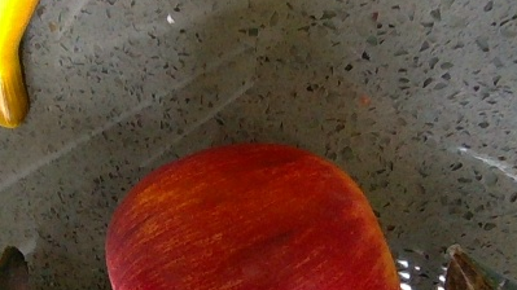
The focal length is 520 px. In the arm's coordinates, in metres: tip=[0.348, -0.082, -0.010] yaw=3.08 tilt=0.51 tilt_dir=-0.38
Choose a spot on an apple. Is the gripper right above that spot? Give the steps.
Apple: at (253, 273)
Going straight down, the gripper lands at: (233, 262)
Offset right in the picture ≈ 0.003 m
Offset up in the picture ≈ -0.002 m
Picture right, in the arm's axes = (cos(yaw), sin(yaw)) = (cos(3.08), sin(3.08)) = (-0.998, 0.062)
Picture up, in the arm's axes = (-sin(yaw), cos(yaw)) = (-0.062, -0.998)
Move = offset right * picture right + offset up * picture up = 0.003 * (-0.998, 0.062) + (-0.002) * (-0.062, -0.998) = (-0.003, 0.002) m
Goal = tip + move = (0.348, -0.082) + (-0.003, 0.002) = (0.345, -0.080) m
Length of the move = sqrt((-0.003)^2 + 0.002^2) = 0.004 m
Lined up (within 0.02 m)? 0.004 < 0.02, so yes
